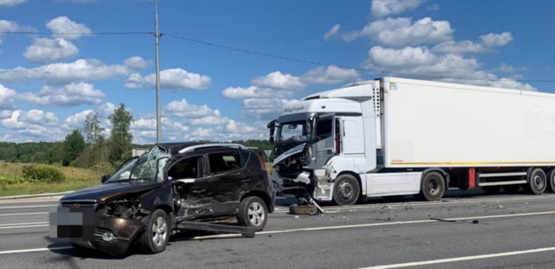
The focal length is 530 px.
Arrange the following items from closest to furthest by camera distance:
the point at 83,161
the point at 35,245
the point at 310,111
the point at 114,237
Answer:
the point at 114,237, the point at 35,245, the point at 310,111, the point at 83,161

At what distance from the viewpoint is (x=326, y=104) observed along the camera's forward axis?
52.0ft

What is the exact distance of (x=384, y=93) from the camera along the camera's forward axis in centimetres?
1658

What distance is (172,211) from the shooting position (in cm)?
892

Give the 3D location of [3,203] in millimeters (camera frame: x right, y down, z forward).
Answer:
(-11659, 2928, 22625)

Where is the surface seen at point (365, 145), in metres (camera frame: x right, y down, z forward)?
(2.70, 0.33, 16.33)

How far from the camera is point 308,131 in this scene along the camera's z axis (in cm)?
1567

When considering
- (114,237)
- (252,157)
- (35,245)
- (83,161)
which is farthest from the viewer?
(83,161)

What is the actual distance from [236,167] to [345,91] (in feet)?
22.2

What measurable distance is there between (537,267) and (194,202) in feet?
18.5

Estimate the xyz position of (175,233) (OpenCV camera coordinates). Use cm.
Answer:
(-199, 194, 1038)

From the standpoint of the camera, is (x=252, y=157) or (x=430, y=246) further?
(x=252, y=157)

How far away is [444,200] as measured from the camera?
18.6 meters

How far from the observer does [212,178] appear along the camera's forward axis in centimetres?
1003

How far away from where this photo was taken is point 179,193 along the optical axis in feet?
31.0

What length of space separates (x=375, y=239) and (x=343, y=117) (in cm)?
647

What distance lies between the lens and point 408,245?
30.7 feet

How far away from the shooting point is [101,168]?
44.2 metres

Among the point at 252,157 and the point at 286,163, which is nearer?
the point at 252,157

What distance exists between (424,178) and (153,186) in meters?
11.4

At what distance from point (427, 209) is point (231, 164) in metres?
7.26

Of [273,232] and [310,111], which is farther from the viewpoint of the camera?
[310,111]

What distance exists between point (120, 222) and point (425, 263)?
452 centimetres
